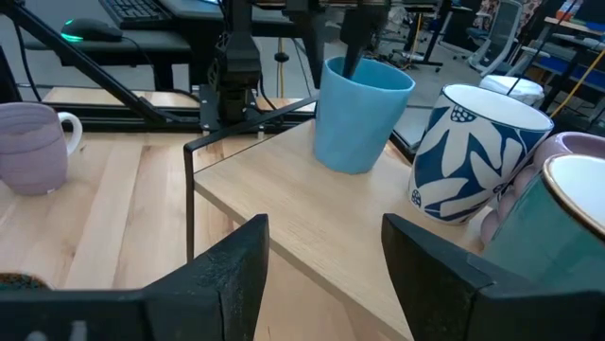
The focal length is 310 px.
[request] Give the up/down error between the gripper's forward axis and the blue-and-white patterned mug at pixel [486, 132], measured in the wrist camera view. Report lengths in cm. Number only. Count down as positive.
[reply] -0.5
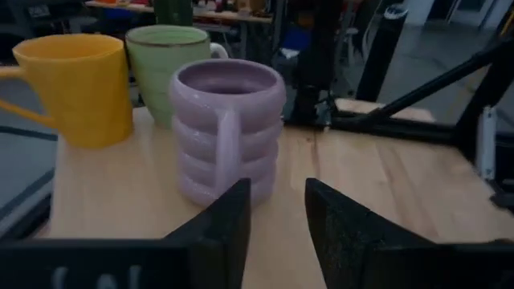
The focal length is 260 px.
[request] Give the up/down error between the gripper's forward axis and the yellow-orange mug at pixel [72, 67], measured in the wrist camera view. Report lengths in cm. Number only. Use signs: + is down.
[reply] -4.4
